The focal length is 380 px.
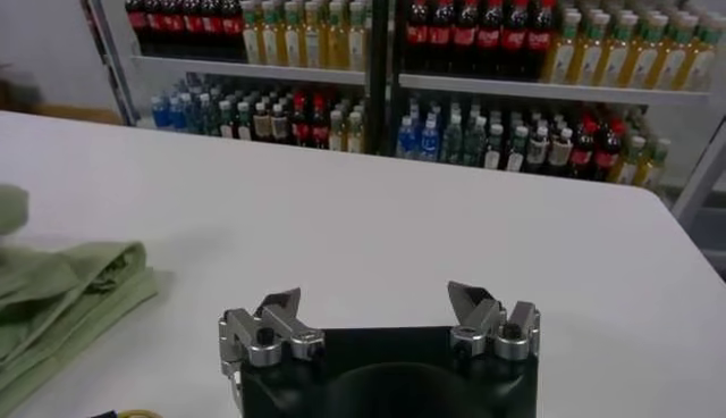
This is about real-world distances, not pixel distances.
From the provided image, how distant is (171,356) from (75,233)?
0.750 feet

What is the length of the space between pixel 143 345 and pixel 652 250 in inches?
20.64

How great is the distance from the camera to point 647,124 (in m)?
1.256

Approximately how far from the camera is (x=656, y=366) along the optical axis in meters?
0.306

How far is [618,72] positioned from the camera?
3.566 feet

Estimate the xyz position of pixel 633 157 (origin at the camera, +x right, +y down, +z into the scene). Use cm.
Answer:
(84.0, -17.7, 117.6)

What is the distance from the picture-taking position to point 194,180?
0.519 m

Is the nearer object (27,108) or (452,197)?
(452,197)

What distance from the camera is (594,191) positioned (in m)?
0.514

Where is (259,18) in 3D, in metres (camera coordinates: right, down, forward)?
(-0.355, -0.638, 1.228)

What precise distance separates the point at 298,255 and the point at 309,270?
2.7 cm

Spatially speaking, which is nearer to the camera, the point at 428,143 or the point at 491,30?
the point at 491,30

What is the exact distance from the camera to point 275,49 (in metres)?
1.258

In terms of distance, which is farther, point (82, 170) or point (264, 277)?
point (82, 170)

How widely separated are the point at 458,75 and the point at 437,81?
69 mm

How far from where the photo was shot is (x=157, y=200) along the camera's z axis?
47.8 centimetres

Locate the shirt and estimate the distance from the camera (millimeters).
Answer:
(68, 295), 323 millimeters

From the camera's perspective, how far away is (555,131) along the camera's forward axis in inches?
48.53
